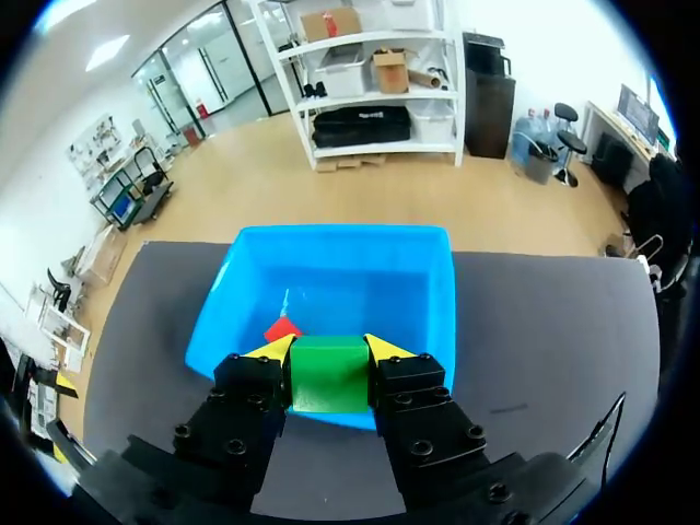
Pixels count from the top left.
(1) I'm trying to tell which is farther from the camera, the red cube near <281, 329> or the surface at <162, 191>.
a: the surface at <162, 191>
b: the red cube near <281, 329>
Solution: a
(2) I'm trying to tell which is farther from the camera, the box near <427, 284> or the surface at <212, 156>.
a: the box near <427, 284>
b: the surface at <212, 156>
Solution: b
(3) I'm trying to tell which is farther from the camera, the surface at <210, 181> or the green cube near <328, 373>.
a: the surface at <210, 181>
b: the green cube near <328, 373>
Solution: a
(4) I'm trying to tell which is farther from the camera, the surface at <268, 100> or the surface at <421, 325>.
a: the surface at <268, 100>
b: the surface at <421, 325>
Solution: a
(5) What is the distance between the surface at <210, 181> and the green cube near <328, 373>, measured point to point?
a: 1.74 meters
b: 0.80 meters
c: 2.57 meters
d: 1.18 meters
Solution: c
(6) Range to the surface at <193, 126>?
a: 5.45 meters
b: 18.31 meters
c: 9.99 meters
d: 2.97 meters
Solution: d
